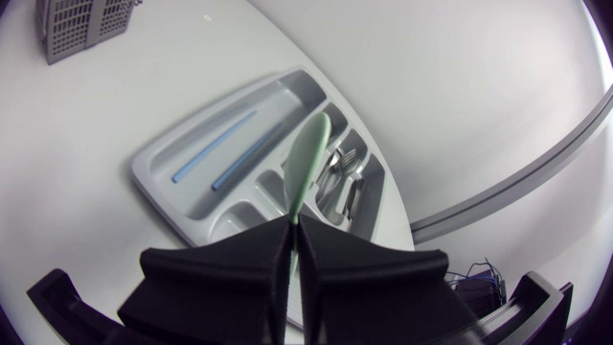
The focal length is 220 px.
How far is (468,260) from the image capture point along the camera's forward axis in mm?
766

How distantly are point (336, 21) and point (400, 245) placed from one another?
634 mm

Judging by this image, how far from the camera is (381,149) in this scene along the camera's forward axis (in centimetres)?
71.6

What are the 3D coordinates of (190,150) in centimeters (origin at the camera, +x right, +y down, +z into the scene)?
(-12.0, -1.2, 22.3)

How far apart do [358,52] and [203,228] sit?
1.989 feet

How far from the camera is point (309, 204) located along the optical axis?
9.92 inches

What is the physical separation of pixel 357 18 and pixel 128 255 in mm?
691

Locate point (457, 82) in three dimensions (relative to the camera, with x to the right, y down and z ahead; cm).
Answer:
(47.9, -23.6, 49.4)

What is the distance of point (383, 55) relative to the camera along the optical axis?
544 millimetres

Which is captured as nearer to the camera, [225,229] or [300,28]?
[225,229]

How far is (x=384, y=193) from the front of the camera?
389 mm

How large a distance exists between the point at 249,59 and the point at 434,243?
39.95 inches

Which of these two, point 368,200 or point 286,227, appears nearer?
point 286,227

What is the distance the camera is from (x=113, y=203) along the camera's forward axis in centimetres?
14.3

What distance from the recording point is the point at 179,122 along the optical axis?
232 millimetres

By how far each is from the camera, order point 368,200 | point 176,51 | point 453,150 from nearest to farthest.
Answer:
1. point 176,51
2. point 368,200
3. point 453,150

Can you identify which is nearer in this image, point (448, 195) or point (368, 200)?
point (368, 200)

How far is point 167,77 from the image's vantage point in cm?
24.3

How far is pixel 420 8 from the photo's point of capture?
0.419m

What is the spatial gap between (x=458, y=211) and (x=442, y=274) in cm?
62.1

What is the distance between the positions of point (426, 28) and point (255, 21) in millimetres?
480

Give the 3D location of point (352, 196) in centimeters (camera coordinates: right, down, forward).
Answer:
(10.4, 6.7, 40.0)

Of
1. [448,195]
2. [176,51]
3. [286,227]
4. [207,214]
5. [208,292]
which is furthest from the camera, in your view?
[448,195]
